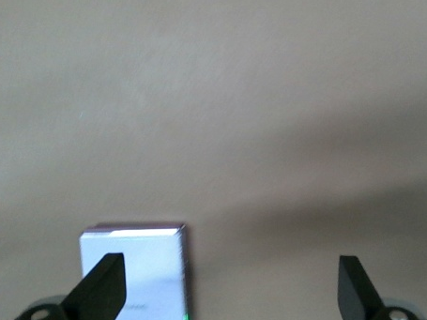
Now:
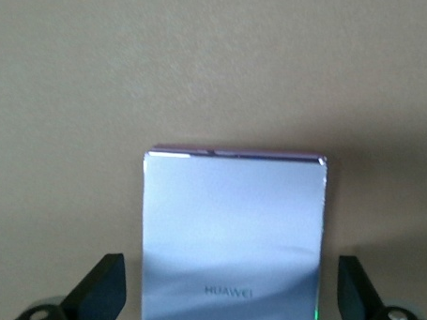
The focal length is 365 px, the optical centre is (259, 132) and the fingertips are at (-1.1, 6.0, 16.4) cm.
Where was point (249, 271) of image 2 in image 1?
[145, 294]
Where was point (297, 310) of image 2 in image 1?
[173, 314]
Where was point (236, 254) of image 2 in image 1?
[137, 286]
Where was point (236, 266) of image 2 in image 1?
[138, 292]
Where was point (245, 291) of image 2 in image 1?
[144, 305]
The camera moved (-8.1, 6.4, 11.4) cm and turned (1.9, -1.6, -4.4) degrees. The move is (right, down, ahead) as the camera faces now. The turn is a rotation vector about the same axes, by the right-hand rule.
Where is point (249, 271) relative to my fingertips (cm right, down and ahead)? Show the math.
Same point in image 1: (145, 294)
Lens distortion: small
Corrected for the turn = (145, 294) rotated by (-1.9, 1.6, 4.4) degrees = (142, 298)
Disparity in x = 142 − 249 = -107 px
Pixels from centre = 142 − 259 = -117 px
Depth = (focal length × move right − pixels from centre × move ahead) / disparity = (365 × (-8.1) − (-117) × 11.4) / (-107) = (-2956.5 − (-1333.8)) / (-107) = -1622.7 / (-107) = 15.2 cm
Right of the camera = (x − centre x) × depth / focal length = (249 − 259) × 15.2 / 365 = -0.4 cm
Down from the camera = (y − centre y) × depth / focal length = (271 − 132) × 15.2 / 365 = 5.8 cm
From the fingertips = (right, down, depth) − fingertips = (-0.4, 5.8, 15.2) − (-1.1, 6.0, 16.4) = (0.7, -0.2, -1.2) cm
Between the fingers? yes
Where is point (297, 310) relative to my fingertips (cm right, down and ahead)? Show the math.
Same point in image 1: (173, 314)
Lens distortion: small
Corrected for the turn = (173, 314) rotated by (-1.9, 1.6, 4.4) degrees = (168, 321)
Disparity in x = 168 − 297 = -129 px
Pixels from centre = 168 − 259 = -91 px
Depth = (focal length × move right − pixels from centre × move ahead) / disparity = (365 × (-8.1) − (-91) × 11.4) / (-129) = (-2956.5 − (-1037.4)) / (-129) = -1919.1 / (-129) = 14.9 cm
Right of the camera = (x − centre x) × depth / focal length = (297 − 259) × 14.9 / 365 = 1.6 cm
Down from the camera = (y − centre y) × depth / focal length = (310 − 132) × 14.9 / 365 = 7.3 cm
From the fingertips = (right, down, depth) − fingertips = (1.6, 7.3, 14.9) − (-1.1, 6.0, 16.4) = (2.7, 1.3, -1.5) cm
Between the fingers? maybe
